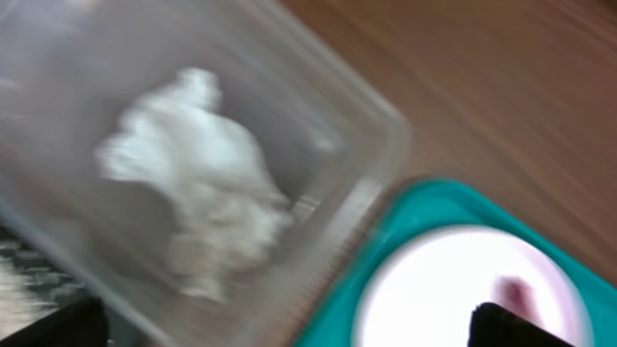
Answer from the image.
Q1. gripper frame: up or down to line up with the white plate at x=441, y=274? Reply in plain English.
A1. In the gripper's frame, the vertical direction toward the white plate at x=441, y=274 is down.

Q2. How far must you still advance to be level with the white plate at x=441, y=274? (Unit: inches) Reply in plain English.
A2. Moving straight along its axis, the tool tip reaches the level of the white plate at x=441, y=274 after 7.2 inches.

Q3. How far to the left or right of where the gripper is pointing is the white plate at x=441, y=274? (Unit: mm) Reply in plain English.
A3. The left/right gap between the gripper fingers and the white plate at x=441, y=274 measures 125 millimeters right.

